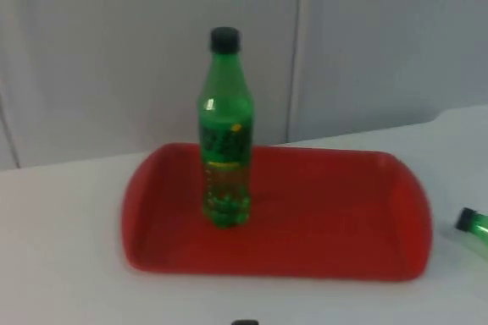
<question>Which of the bottle at [224, 101] or the black cap at [224, 37] would throw a shadow covering less area if both stood equally far from a single light? Format: JSON</question>
<answer>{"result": "the black cap"}</answer>
<question>If you crop this photo from the top edge downward, is the bottle at [224, 101] the last of the two to be cut away, compared with the black cap at [224, 37]? Format: JSON</question>
<answer>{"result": "yes"}</answer>
<question>Which would you need a smaller bag to carry, the black cap at [224, 37] or the bottle at [224, 101]? Format: JSON</question>
<answer>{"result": "the black cap"}</answer>
<question>If rows were numbered upward starting from the bottom edge, which of the black cap at [224, 37] or the bottle at [224, 101] would be in a higher-numbered row? Format: JSON</question>
<answer>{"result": "the black cap"}</answer>
